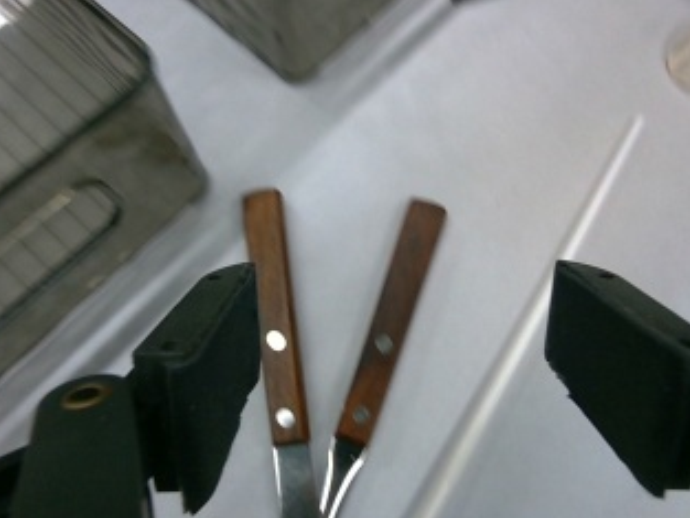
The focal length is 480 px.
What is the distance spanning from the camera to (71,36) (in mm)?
186

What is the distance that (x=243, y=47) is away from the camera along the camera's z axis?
0.222m

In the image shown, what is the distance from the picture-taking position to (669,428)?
2.62 inches

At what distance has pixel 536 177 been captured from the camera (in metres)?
0.208

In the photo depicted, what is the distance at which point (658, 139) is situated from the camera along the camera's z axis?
0.701ft

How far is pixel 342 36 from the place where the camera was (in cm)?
21.3

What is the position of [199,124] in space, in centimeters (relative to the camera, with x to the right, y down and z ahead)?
(-6.3, -5.8, 21.1)

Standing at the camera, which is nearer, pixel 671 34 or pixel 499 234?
pixel 499 234

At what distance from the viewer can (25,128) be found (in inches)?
8.15

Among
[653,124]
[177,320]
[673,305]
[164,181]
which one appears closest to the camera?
[177,320]

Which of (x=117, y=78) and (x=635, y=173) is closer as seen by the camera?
(x=117, y=78)

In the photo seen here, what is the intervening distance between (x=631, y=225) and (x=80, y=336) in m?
0.230

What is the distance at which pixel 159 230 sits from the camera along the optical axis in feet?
0.633

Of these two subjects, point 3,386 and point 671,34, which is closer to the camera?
point 3,386

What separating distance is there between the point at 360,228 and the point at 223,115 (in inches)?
3.11

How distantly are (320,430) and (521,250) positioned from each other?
10.9 cm

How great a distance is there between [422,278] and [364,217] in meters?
0.037

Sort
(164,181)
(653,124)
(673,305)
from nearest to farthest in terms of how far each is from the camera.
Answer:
(164,181), (673,305), (653,124)

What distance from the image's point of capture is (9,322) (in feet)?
0.519

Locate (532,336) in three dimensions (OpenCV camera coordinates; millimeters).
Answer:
(76, 31, 189)

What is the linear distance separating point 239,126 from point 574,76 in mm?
158

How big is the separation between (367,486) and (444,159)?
136 millimetres

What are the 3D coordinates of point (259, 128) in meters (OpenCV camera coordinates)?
(-0.037, -0.057, 0.212)
